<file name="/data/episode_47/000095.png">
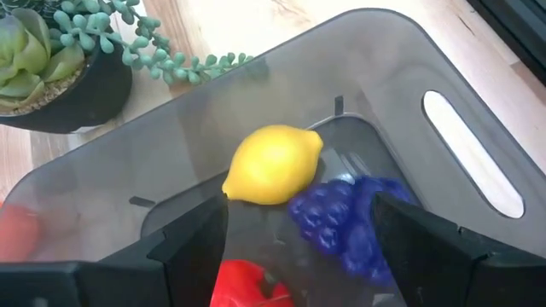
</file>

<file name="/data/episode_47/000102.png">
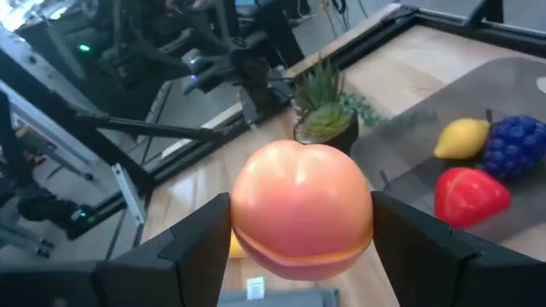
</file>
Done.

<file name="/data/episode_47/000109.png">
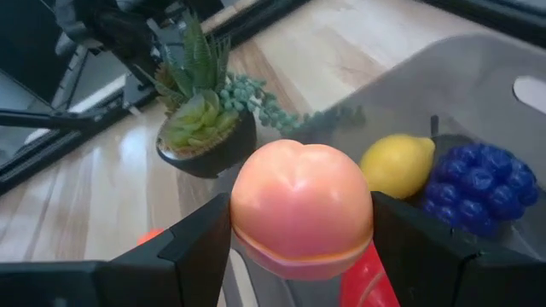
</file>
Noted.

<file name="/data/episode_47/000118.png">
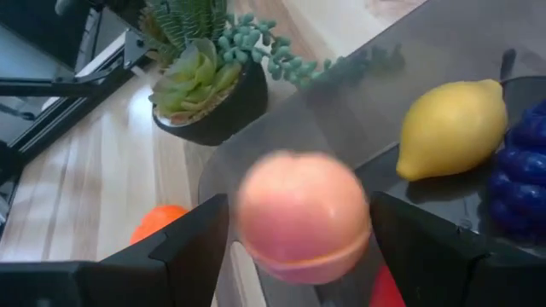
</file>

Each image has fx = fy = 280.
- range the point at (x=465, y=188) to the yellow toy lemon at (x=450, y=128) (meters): 0.042
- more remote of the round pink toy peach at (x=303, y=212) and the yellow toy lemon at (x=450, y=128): yellow toy lemon
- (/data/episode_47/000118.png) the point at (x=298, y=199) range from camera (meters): 0.087
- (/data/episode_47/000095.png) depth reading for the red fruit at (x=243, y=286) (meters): 0.124
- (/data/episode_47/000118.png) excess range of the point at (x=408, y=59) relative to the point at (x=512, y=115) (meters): 0.050
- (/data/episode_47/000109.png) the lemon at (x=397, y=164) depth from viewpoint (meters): 0.179
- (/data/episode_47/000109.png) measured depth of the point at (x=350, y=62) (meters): 0.322
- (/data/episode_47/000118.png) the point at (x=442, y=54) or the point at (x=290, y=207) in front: point at (x=290, y=207)
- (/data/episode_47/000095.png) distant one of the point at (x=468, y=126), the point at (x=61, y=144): point at (x=61, y=144)
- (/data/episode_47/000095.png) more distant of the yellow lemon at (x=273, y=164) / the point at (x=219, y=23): point at (x=219, y=23)
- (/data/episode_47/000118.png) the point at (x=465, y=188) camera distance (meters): 0.148
